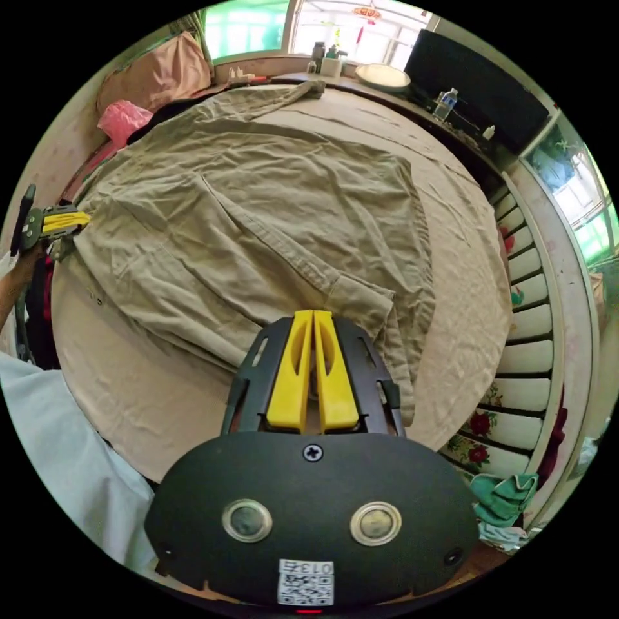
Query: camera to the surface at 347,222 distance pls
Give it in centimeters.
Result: About 19.3 centimeters
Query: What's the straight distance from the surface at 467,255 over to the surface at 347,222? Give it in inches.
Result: About 8.7 inches
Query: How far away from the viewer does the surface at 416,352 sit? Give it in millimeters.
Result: About 170 millimeters
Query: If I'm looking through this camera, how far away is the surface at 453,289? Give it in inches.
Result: About 8.0 inches
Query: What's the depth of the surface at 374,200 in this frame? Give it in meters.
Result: About 0.203 meters
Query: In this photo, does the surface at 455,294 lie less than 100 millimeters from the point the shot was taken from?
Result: No
